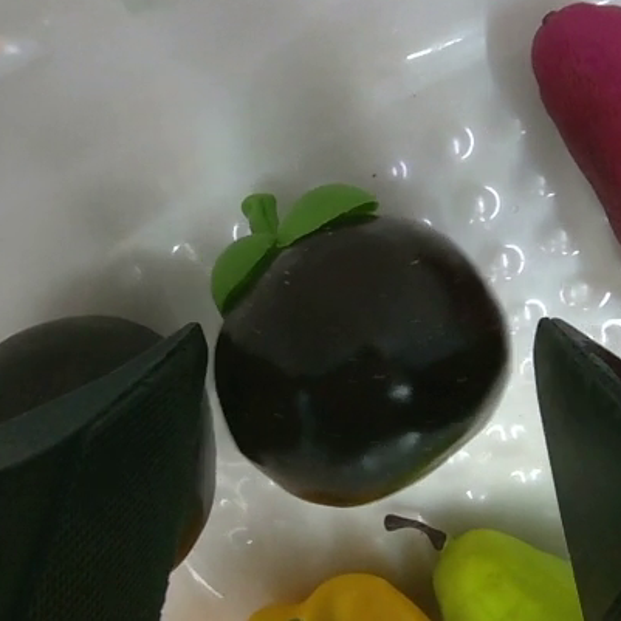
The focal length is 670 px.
Operator: Give me the width of the dark eggplant seen at (361,353), please.
Robot: approximately 59 millimeters
Operator: How far is the dark eggplant seen at (361,353) from where the picture was taken?
Robot: approximately 122 millimeters
